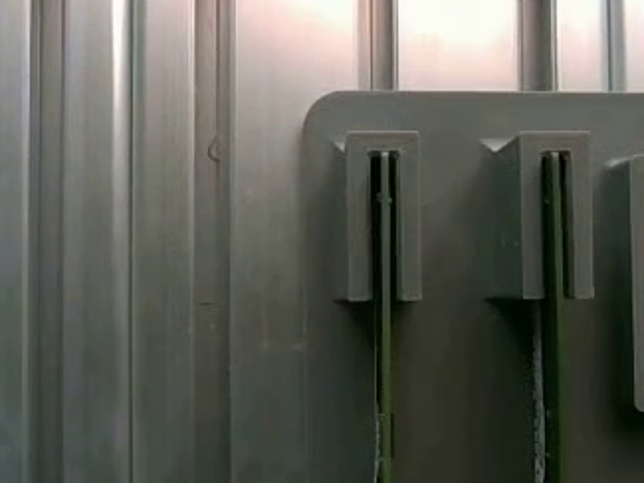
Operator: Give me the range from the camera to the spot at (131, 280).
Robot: The camera is 188 millimeters from the spot at (131, 280).
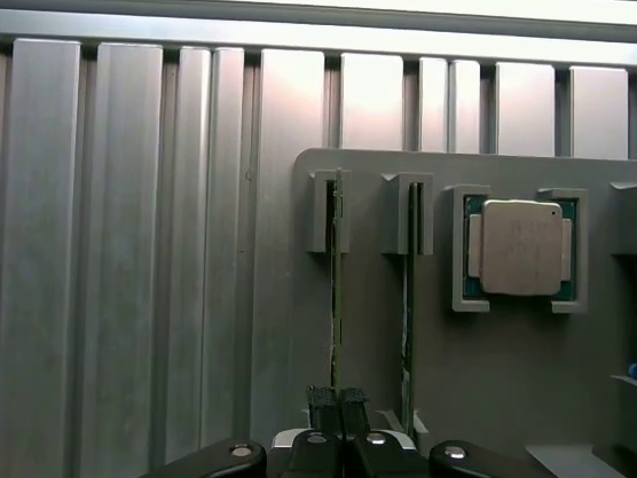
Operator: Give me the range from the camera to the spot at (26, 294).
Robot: The camera is 210 millimeters from the spot at (26, 294).
